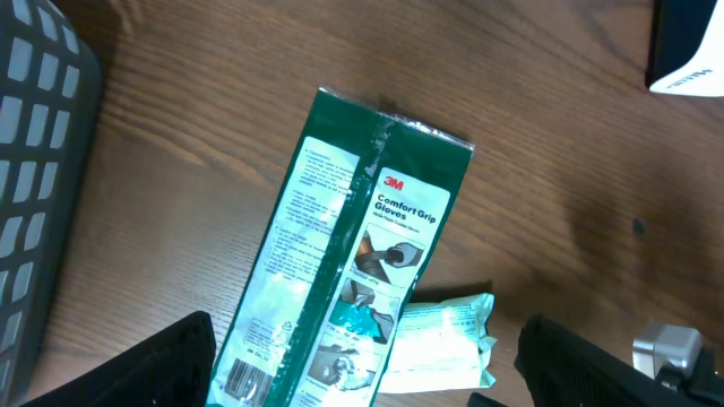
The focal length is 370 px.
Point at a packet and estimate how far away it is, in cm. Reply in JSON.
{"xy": [378, 167], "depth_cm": 30.5}
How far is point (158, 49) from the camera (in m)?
0.303
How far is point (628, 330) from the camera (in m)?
0.344
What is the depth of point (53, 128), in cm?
24.5
